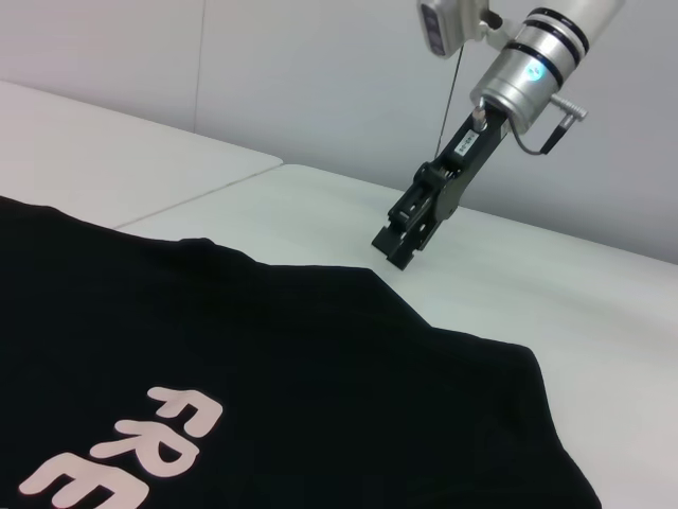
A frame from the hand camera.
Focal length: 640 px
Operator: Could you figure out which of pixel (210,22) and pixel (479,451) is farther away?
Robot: pixel (210,22)
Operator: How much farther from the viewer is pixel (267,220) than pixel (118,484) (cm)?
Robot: ~37.2 centimeters
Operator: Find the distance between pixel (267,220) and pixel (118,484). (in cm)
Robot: ~40.1 centimeters
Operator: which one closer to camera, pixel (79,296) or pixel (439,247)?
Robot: pixel (79,296)
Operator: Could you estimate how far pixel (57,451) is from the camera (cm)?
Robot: ~31.5 centimeters
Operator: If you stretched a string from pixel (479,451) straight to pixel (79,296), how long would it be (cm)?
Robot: ~28.7 centimeters
